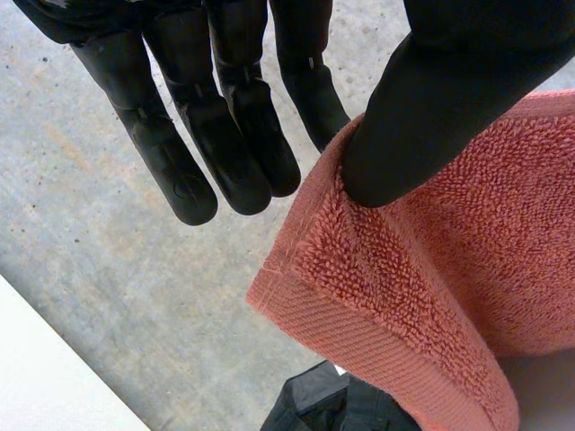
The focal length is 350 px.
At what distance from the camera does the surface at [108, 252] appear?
60.3 centimeters
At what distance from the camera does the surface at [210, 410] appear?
60.3 centimeters
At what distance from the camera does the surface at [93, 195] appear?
60.6 centimeters
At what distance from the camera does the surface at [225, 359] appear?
61.0 centimeters
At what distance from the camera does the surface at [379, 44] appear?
67.0 centimeters
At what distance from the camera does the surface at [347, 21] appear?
66.8 centimeters
